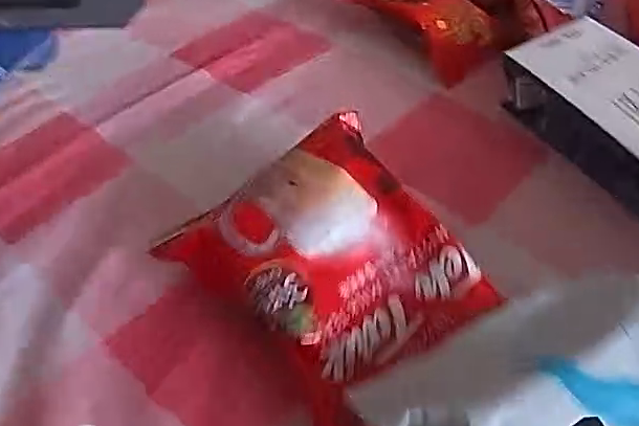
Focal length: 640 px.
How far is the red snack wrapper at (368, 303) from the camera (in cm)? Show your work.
True size: about 5.9 cm
Edge pixels: (288, 364), (456, 238)
Size in pixels = sqrt((456 - 288)^2 + (364 - 238)^2) = 210 px
Distance from the camera = focal length * true size / size in pixels = 640 * 5.9 / 210 = 18.0 cm
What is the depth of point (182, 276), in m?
0.200
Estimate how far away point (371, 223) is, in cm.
17.8
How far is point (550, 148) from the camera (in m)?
0.249
